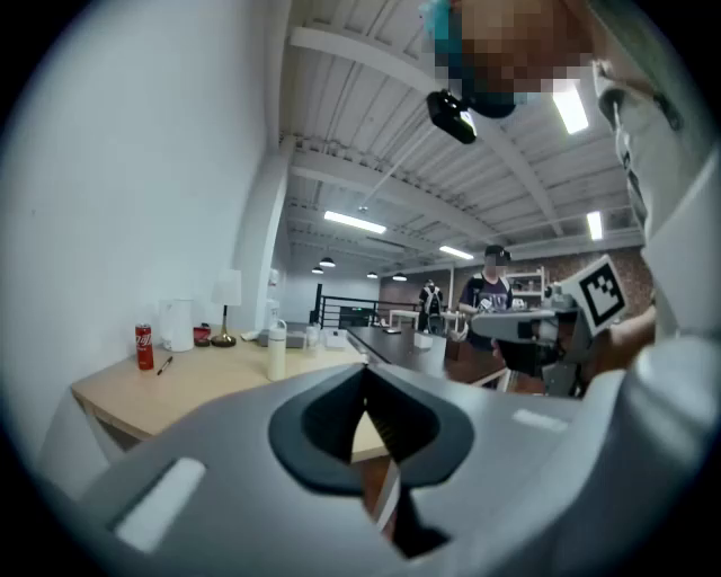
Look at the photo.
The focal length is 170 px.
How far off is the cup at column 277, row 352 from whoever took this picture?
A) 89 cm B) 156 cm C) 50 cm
C

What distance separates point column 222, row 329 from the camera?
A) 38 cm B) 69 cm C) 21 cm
B

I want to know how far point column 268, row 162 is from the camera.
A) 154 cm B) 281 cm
A

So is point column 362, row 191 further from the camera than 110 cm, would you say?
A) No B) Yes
B

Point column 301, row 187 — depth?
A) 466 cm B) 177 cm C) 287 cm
C

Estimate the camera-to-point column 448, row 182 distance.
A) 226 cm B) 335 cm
A

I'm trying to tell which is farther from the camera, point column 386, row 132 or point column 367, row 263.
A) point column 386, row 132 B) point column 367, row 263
B

